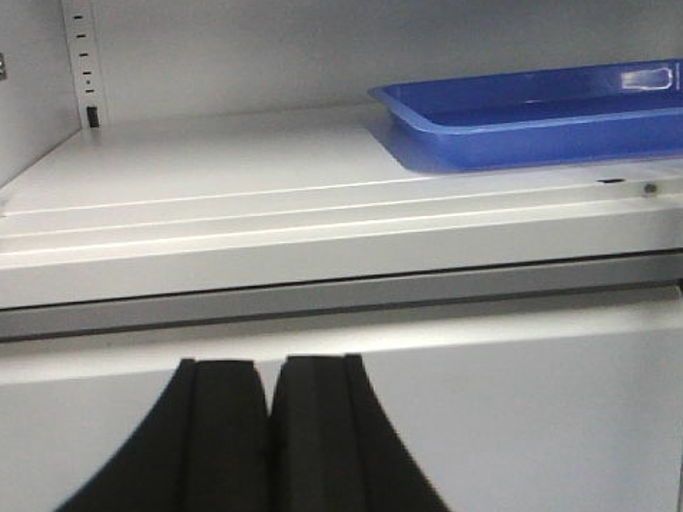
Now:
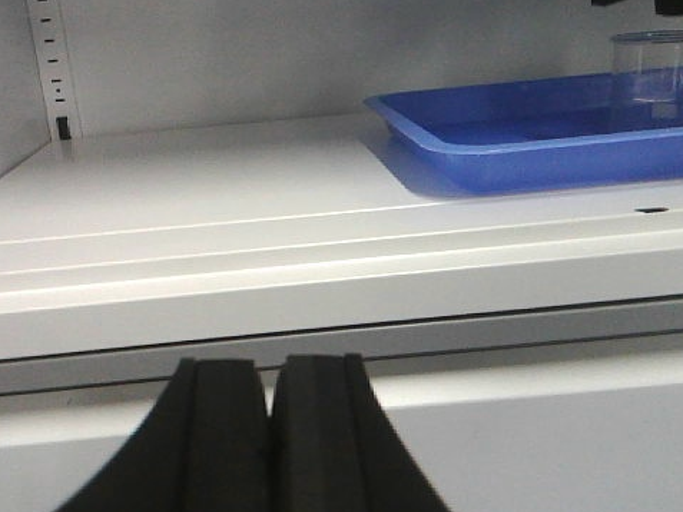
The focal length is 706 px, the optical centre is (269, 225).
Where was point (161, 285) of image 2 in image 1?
[188, 242]
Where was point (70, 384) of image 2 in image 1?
[112, 326]
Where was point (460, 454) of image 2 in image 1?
[445, 390]
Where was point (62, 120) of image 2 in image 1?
[91, 110]
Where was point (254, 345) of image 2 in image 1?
[268, 294]
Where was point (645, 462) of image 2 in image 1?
[607, 400]
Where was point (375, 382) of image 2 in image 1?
[372, 328]
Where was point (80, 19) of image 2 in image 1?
[107, 16]
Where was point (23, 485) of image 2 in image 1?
[70, 413]
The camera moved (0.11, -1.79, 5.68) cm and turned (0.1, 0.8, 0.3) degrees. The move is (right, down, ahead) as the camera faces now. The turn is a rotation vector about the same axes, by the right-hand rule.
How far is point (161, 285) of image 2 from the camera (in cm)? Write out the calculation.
Same point in image 1: (188, 242)
Lens distortion: small
Without the rotation = (188, 242) rotated by (-0.1, -0.8, -0.3) degrees = (178, 244)
Parallax in y = 244 - 285 = -41 px
Pixels from centre = 244 - 225 = 19 px
Depth = (focal length × move down - pixels from centre × move ahead) / parallax = (706 × (-1.79) - 19 × 5.68) / (-41) = (-1263.74 - 107.92) / (-41) = -1371.66 / (-41) = 33.5 cm
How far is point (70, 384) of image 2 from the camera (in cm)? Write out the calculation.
Same point in image 1: (112, 326)
Lens distortion: small
Without the rotation = (112, 326) rotated by (-0.1, -0.8, -0.3) degrees = (102, 328)
Parallax in y = 328 - 384 = -56 px
Pixels from centre = 328 - 225 = 103 px
Depth = (focal length × move down - pixels from centre × move ahead) / parallax = (706 × (-1.79) - 103 × 5.68) / (-56) = (-1263.74 - 585.04) / (-56) = -1848.78 / (-56) = 33.0 cm
